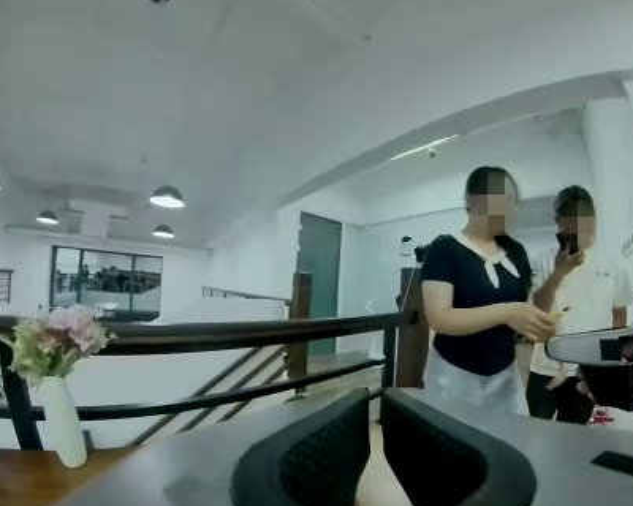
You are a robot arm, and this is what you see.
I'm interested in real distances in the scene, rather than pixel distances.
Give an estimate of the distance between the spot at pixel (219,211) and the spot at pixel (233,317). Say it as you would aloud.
three hundred thirty-one centimetres
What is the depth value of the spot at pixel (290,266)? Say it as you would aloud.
three hundred fifty-three centimetres
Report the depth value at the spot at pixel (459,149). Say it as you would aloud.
two hundred eighty-three centimetres
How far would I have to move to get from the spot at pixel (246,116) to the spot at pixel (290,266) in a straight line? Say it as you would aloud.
two hundred twenty-one centimetres
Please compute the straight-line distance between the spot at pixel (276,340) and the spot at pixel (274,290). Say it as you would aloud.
two hundred sixty-three centimetres
